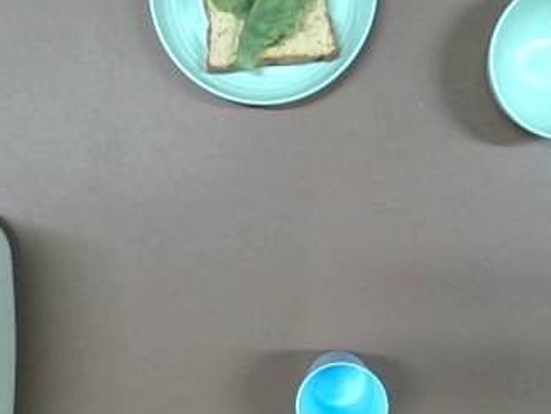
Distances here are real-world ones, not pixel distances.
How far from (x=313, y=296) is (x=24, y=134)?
31.0cm

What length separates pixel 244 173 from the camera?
615 mm

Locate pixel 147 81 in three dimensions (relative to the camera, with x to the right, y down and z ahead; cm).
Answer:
(-11.7, -11.4, 61.2)

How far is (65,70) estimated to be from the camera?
2.009ft

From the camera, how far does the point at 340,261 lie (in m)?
0.62

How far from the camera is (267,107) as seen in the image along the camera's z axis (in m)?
0.61

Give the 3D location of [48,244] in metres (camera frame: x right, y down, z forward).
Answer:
(-0.216, 0.036, 0.617)

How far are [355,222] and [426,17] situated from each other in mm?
196

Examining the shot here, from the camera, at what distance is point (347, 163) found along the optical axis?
614 millimetres

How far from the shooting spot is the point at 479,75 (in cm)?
61.1

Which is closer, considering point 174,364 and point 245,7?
point 245,7

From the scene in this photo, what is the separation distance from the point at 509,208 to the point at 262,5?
11.40 inches

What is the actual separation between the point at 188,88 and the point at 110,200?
4.98 inches

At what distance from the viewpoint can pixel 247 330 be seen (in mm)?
619

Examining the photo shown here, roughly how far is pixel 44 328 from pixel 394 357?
0.34 m

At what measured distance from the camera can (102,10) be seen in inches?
24.04

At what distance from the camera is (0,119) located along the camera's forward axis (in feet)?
2.01

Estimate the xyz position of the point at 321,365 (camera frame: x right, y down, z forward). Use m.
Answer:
(0.041, 0.142, 0.577)

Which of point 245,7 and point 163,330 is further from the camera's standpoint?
point 163,330

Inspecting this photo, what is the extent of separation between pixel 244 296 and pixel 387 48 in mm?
264
